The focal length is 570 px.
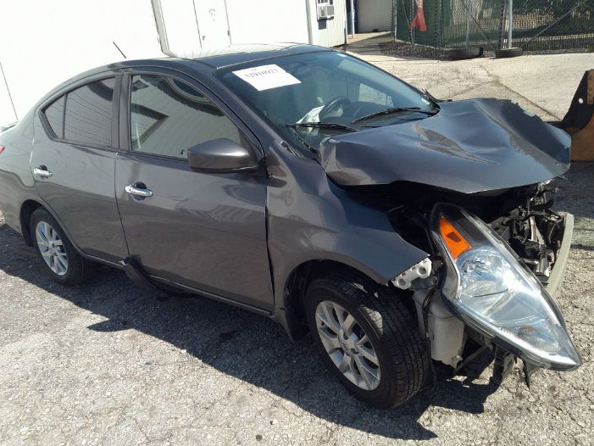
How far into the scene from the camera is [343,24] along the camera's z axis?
22342mm

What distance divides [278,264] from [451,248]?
3.04ft

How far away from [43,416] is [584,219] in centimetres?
437

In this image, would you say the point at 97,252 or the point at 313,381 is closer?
the point at 313,381

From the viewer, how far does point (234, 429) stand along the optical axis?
2.91 m

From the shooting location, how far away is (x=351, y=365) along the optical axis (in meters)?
2.95

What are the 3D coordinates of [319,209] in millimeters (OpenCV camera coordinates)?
(113, -68, 2794)

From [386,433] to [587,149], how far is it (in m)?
4.62

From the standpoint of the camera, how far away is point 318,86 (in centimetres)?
356

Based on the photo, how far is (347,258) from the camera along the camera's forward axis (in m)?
2.66

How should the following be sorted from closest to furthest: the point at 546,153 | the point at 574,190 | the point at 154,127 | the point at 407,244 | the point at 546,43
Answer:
the point at 407,244, the point at 546,153, the point at 154,127, the point at 574,190, the point at 546,43

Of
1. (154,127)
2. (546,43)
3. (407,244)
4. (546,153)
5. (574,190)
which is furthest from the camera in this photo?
(546,43)

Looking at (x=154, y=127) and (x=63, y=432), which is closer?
(x=63, y=432)

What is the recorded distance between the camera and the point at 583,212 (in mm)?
4976

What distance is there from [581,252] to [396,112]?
76.0 inches

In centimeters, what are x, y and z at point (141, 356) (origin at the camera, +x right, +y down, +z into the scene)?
(-100, 86, 365)

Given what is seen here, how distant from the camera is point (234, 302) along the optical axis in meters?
3.41

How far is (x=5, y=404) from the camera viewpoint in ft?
11.0

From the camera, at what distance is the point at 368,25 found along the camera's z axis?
94.5 ft

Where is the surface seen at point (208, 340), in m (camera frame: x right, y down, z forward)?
(-0.58, 0.77, 3.73)

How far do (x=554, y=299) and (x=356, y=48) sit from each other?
1991 cm

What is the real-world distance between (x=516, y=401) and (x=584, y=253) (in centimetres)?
186

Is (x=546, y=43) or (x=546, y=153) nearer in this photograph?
(x=546, y=153)
